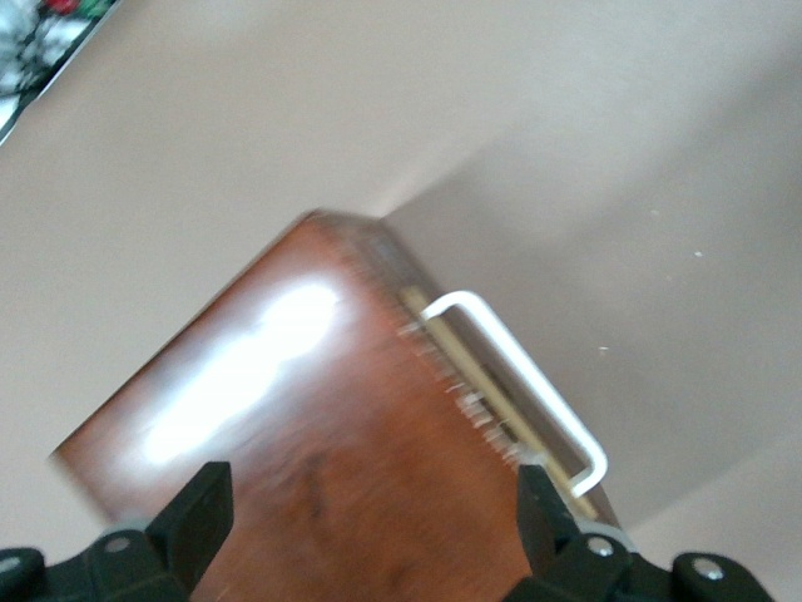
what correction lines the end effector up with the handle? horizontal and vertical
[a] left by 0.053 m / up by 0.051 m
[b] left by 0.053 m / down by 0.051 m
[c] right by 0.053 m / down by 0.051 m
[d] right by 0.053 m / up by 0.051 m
[d] right by 0.053 m / up by 0.051 m
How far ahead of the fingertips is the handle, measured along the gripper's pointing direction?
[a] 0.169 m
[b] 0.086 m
[a] 0.169 m
